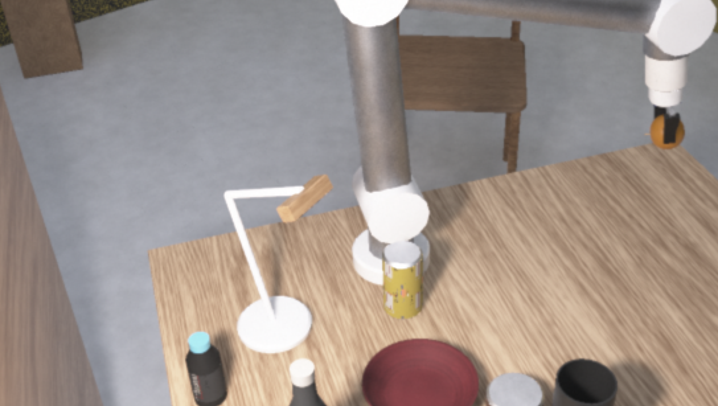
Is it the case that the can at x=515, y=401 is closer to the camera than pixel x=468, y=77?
Yep
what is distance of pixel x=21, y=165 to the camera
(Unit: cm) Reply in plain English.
Seen from the camera, pixel x=21, y=165 lies at a depth of 145 cm.
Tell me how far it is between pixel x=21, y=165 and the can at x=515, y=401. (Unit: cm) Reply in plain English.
The estimated distance from the can at x=515, y=401 to pixel x=21, y=165 is 86 cm.
